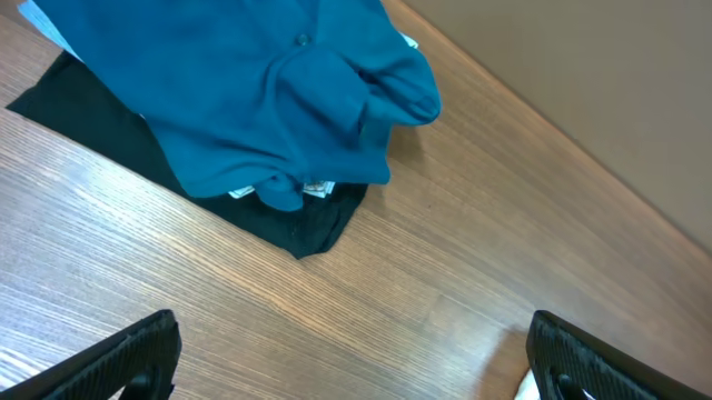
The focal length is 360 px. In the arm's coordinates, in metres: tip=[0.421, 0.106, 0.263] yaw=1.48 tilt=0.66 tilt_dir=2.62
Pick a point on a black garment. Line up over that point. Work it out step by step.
Black garment: at (290, 223)
Where the gripper would land: (266, 269)
Error right in the picture ≈ 0.017 m
Error up in the picture ≈ 0.044 m
Picture right, in the arm's axes = (cos(yaw), sin(yaw)) = (cos(1.48), sin(1.48)) = (0.091, 0.996)
Picture up, in the arm's axes = (-sin(yaw), cos(yaw)) = (-0.996, 0.091)
Move = error right · picture right + error up · picture up = 0.017 · (0.091, 0.996) + 0.044 · (-0.996, 0.091) = (-0.042, 0.021) m
New position = tip + move = (0.421, 0.106) + (-0.042, 0.021) = (0.379, 0.127) m
Length of the move = √((-0.042)² + 0.021²) = 0.047 m
Already lined up (within 0.02 m)? 0.047 ≥ 0.02, so no
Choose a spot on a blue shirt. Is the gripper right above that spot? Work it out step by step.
Blue shirt: at (257, 89)
Where the gripper would land: (266, 269)
Error right in the picture ≈ -0.022 m
Error up in the picture ≈ 0.132 m
Picture right, in the arm's axes = (cos(yaw), sin(yaw)) = (cos(1.48), sin(1.48)) = (0.091, 0.996)
Picture up, in the arm's axes = (-sin(yaw), cos(yaw)) = (-0.996, 0.091)
Move = error right · picture right + error up · picture up = -0.022 · (0.091, 0.996) + 0.132 · (-0.996, 0.091) = (-0.133, -0.010) m
New position = tip + move = (0.421, 0.106) + (-0.133, -0.010) = (0.288, 0.096) m
Length of the move = √((-0.133)² + (-0.010)²) = 0.133 m
Lined up (within 0.02 m)? 0.133 ≥ 0.02, so no
